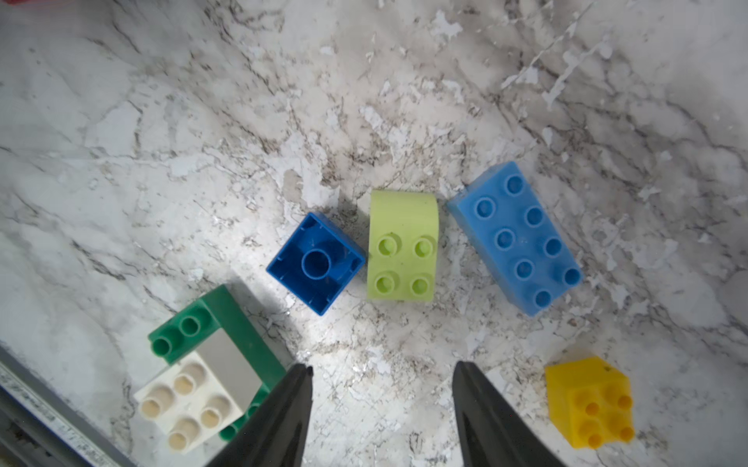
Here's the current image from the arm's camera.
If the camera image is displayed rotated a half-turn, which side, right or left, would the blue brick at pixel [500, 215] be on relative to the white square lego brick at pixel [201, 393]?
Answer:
Left
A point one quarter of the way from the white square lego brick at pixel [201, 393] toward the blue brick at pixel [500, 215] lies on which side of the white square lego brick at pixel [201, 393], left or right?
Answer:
Right
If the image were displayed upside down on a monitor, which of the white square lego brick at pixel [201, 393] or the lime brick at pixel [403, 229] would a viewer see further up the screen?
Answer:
The white square lego brick
